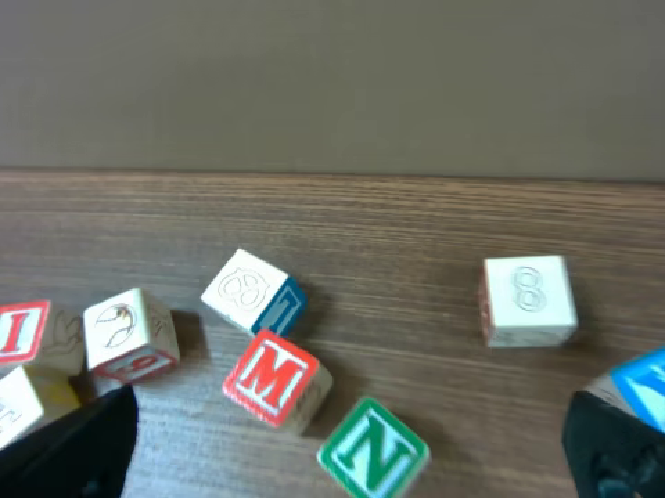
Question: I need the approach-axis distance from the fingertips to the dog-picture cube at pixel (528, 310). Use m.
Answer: approx. 0.075 metres

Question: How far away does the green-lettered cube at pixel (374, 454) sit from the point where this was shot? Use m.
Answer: approx. 0.157 metres

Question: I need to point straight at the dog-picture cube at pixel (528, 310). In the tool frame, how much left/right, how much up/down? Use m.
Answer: right by 0.068 metres; down by 0.022 metres

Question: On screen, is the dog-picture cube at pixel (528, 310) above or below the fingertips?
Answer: above

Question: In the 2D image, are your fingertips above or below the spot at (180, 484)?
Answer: above

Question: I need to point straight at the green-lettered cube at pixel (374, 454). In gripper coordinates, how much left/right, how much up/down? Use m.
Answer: right by 0.008 metres; down by 0.060 metres

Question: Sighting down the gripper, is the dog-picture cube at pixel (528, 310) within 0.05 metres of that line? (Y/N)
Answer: N

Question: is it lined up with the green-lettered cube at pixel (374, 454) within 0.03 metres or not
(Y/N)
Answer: N

